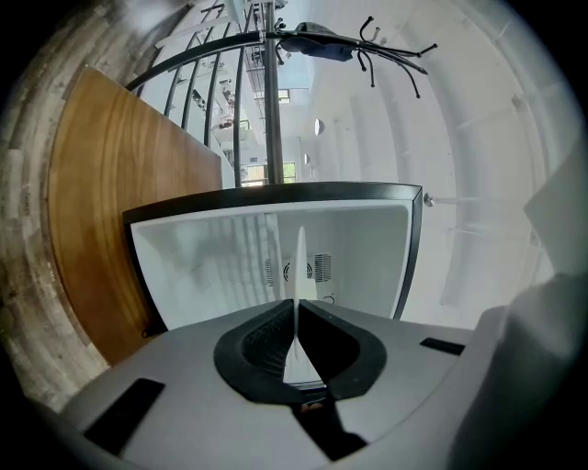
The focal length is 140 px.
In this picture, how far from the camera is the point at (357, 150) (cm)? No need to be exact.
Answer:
Its depth is about 419 centimeters.
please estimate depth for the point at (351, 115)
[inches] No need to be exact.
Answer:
Estimated at 153 inches.
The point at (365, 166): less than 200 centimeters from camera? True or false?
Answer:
false
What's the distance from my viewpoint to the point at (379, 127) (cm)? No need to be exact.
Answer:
Estimated at 307 centimeters.
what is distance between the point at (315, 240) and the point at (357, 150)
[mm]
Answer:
I'd say 5406 millimeters.
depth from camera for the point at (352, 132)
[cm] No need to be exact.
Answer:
Estimated at 415 centimeters.
